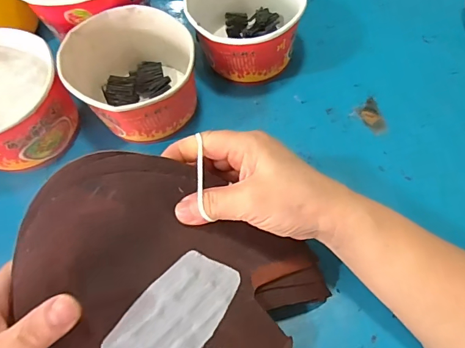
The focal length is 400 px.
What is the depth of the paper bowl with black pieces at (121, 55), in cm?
39.8
